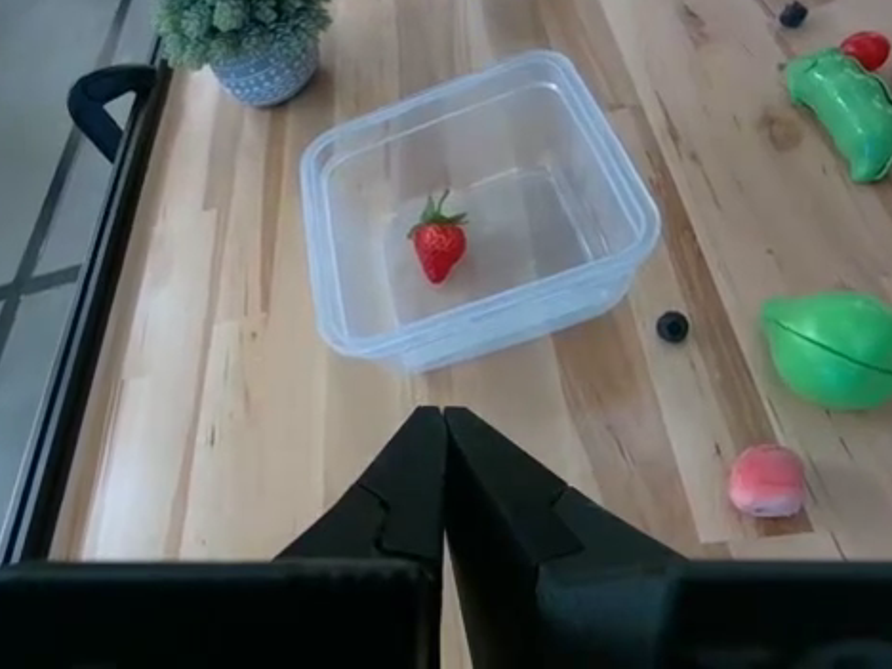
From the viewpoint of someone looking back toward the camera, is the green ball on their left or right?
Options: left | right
left
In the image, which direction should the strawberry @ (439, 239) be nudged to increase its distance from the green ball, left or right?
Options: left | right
left
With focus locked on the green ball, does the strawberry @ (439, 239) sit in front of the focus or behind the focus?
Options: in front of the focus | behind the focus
behind the focus
